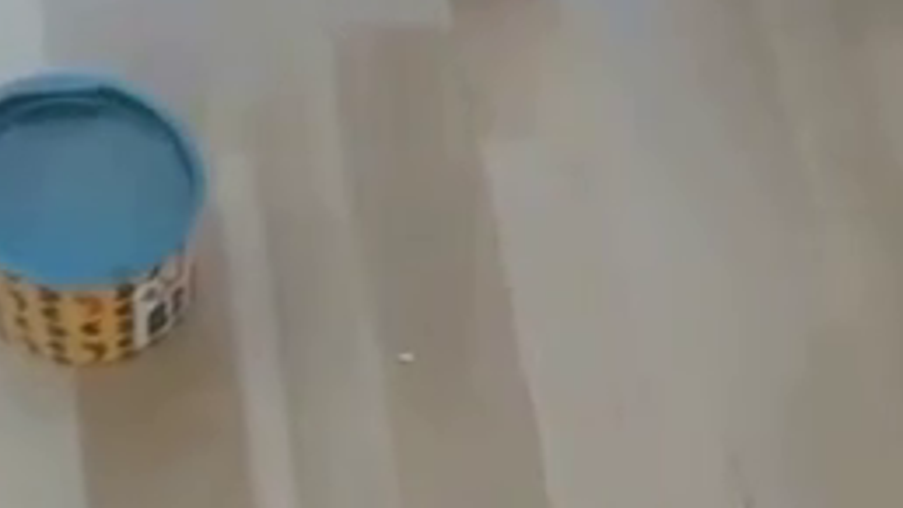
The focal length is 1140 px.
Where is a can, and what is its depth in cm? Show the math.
Position in the image: (68, 159)
Opposite edges: (30, 78), (141, 347)
Span in the image = √((141 - 30)² + (347 - 78)²) = 291 px
Real span ≈ 8.0 cm
Depth = focal length × real span / span in the image = 1140 × 8.0 / 291 = 31.3 cm
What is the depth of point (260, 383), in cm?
36.3
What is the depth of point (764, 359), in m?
0.436
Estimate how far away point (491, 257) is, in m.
0.408
